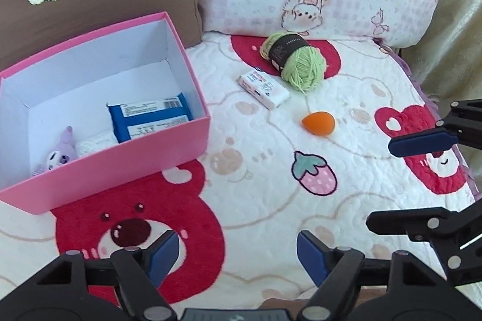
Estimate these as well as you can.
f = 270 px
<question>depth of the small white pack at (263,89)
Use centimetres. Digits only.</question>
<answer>42.1</answer>
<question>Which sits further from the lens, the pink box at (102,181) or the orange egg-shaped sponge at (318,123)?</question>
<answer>orange egg-shaped sponge</answer>
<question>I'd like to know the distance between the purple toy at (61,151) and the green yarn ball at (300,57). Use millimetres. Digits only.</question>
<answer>392</answer>
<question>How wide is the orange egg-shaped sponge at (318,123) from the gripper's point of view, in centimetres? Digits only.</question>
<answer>5.2</answer>
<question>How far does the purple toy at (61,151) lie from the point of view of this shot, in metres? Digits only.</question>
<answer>0.323</answer>
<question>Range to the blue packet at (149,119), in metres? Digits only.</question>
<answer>0.353</answer>
